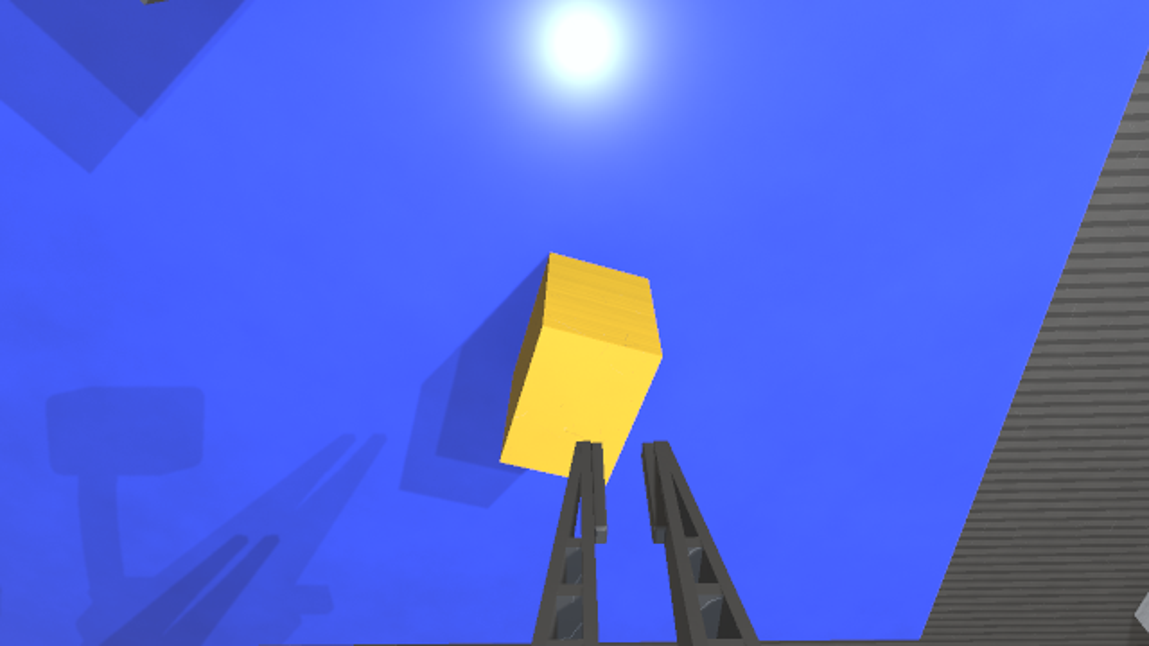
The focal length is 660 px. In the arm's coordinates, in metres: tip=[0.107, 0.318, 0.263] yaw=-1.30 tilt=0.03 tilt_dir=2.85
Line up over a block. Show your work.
Block: pixel (580, 366)
Going straight down, the gripper lands at: (602, 182)
Gap right in the image: about -0.008 m
Gap up in the image: about -0.052 m
Image right, in the arm's axes = (cos(yaw), sin(yaw)) = (cos(-1.30), sin(-1.30)) = (0.267, -0.964)
Image up, in the arm's axes = (-sin(yaw), cos(yaw)) = (0.964, 0.267)
Move = gap right * image right + gap up * image up = -0.008 * (0.267, -0.964) + (-0.052) * (0.964, 0.267) = (-0.052, -0.006) m
Goal = tip + move = (0.107, 0.318) + (-0.052, -0.006) = (0.055, 0.312) m
Distance to move = sqrt((-0.052)^2 + (-0.006)^2) = 0.052 m
Lined up before moving (within 0.02 m)? 0.052 >= 0.02, so no
